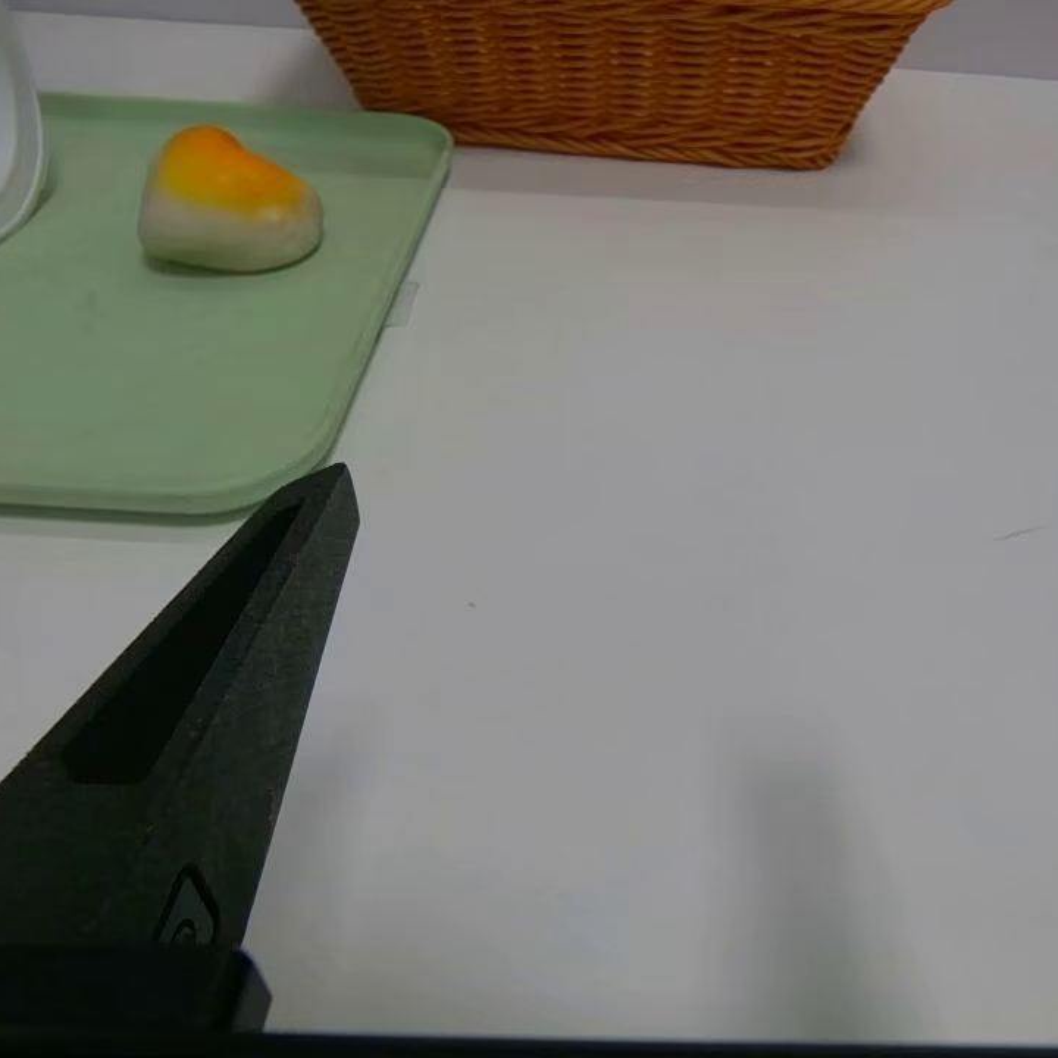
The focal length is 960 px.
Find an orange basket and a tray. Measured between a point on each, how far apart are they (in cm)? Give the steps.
Orange basket: at (629, 74), depth ≈ 41.0 cm
Tray: at (25, 398), depth ≈ 29.0 cm
Gap in the image plane ≈ 24.2 cm
Depth gap = 41.0 − 29.0 = 12.0 cm
Total distance = √(gap in the image plane² + depth gap²) = √(24.2² + 12.0²) = 27.0 cm
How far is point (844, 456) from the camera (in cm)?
29.2
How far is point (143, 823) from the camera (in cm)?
6.8
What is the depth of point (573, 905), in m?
0.185
